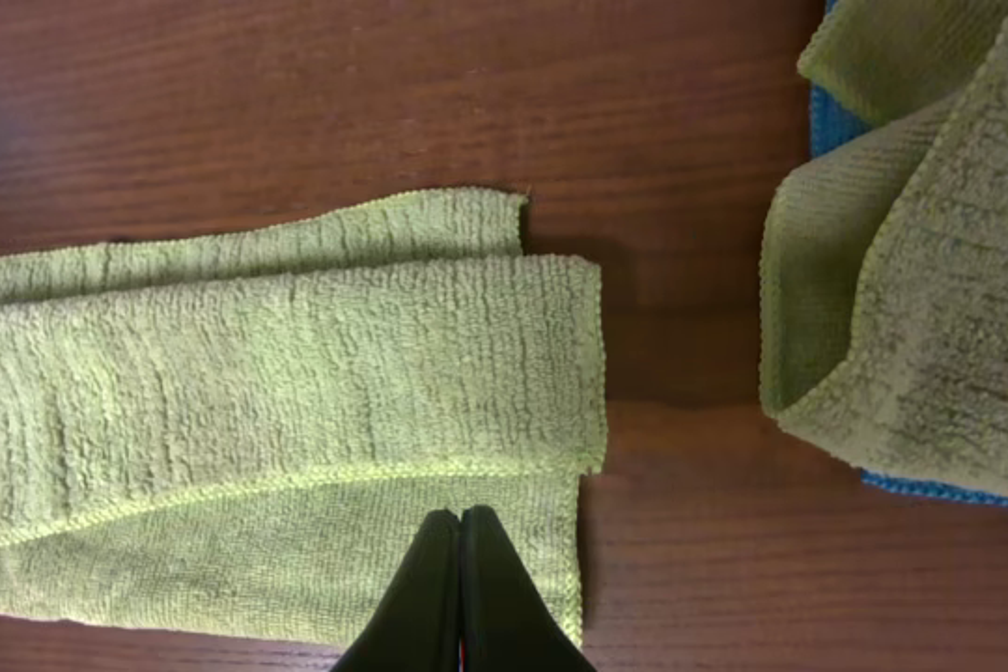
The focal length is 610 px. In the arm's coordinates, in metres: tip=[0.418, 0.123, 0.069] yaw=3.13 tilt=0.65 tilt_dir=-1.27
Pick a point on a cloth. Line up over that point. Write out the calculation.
Cloth: at (178, 420)
Where the gripper would land: (514, 509)
Error right in the picture ~ -0.106 m
Error up in the picture ~ 0.025 m
Picture right, in the arm's axes = (cos(yaw), sin(yaw)) = (cos(3.13), sin(3.13)) = (-1.000, 0.012)
Picture up, in the arm's axes = (-sin(yaw), cos(yaw)) = (-0.012, -1.000)
Move = error right * picture right + error up * picture up = -0.106 * (-1.000, 0.012) + 0.025 * (-0.012, -1.000) = (0.106, -0.026) m
Goal = tip + move = (0.418, 0.123) + (0.106, -0.026) = (0.524, 0.097) m
Distance to move = sqrt(0.106**2 + (-0.026)**2) = 0.109 m
Lined up before the move (within 0.02 m)? 0.109 >= 0.02, so no
